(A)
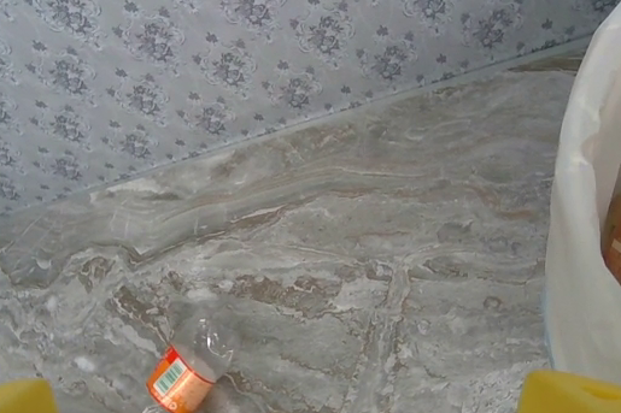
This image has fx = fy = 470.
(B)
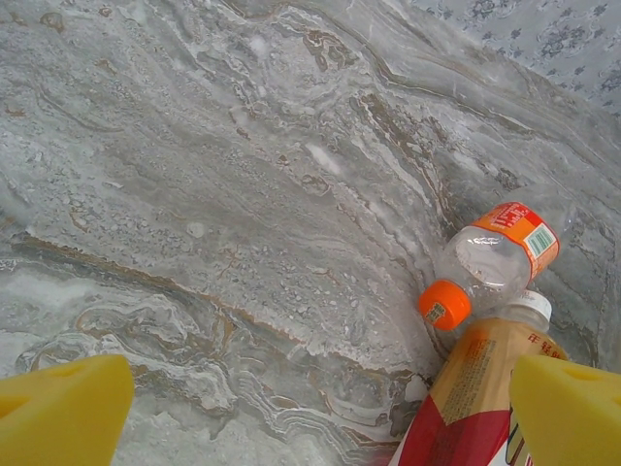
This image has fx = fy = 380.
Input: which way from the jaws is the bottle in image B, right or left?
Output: right
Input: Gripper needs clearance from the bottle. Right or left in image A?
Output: right
